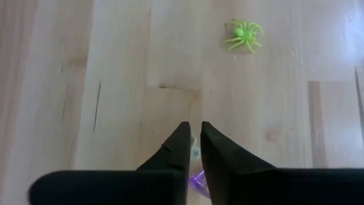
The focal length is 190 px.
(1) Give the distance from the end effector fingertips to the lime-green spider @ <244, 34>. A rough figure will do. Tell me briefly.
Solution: My estimate: 10 centimetres.
